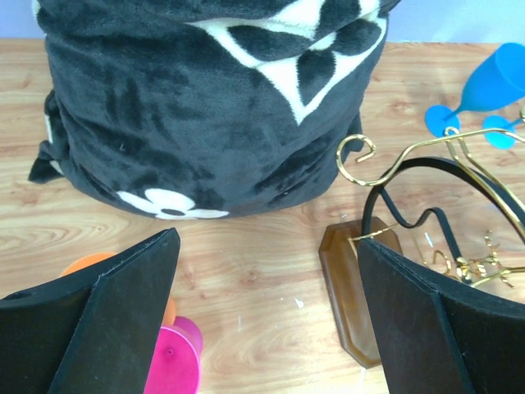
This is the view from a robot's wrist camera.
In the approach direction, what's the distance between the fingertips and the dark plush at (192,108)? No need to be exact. ~0.12 m.
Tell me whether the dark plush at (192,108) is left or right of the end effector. Left.
